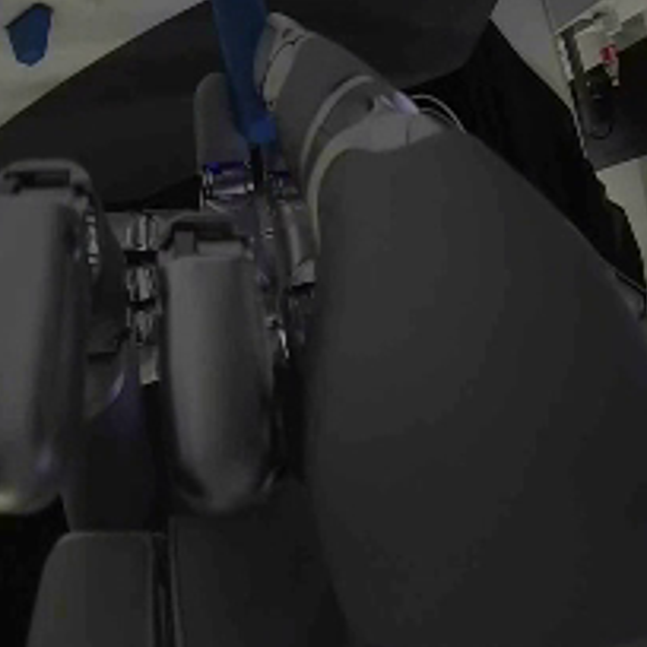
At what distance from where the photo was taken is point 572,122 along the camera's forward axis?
4.108 feet

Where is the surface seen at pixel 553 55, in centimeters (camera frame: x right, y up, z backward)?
(81.1, 74.1, -122.0)

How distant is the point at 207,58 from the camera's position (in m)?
0.297

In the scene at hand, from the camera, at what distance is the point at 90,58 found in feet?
0.739

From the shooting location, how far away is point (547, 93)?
1.217 meters

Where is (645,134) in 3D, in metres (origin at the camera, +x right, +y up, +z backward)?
(1.200, 0.521, -1.217)

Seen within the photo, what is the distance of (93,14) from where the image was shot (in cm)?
18.1

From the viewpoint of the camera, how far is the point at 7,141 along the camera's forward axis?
28.4cm

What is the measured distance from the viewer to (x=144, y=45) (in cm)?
24.3

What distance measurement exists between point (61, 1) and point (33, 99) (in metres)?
0.113

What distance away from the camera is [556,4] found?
114.6cm

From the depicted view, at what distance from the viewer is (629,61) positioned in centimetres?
115.6

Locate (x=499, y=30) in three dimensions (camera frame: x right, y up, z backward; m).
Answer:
(0.566, 0.754, -1.153)
